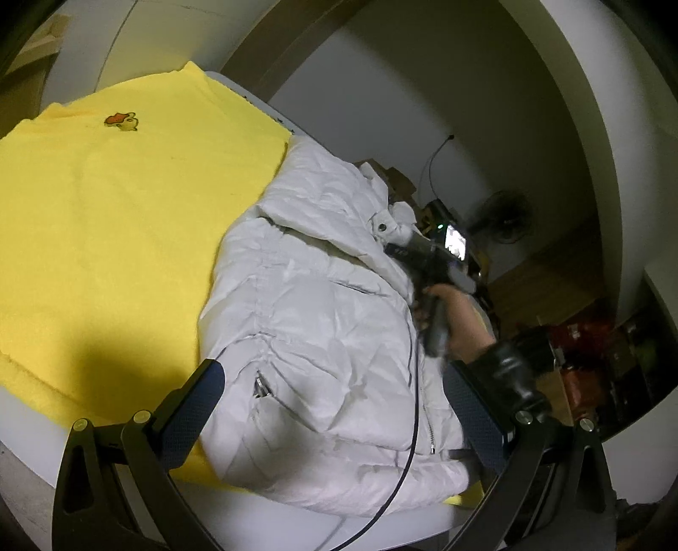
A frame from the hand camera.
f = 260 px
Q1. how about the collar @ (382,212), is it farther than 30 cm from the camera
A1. Yes

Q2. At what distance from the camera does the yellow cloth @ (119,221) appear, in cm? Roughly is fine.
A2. 16 cm

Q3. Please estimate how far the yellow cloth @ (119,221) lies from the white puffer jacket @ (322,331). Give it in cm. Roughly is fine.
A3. 22 cm

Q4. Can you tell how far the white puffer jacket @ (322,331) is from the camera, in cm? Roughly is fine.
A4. 24 cm

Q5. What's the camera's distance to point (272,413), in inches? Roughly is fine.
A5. 6 in

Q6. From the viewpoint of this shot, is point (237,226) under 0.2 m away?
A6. No

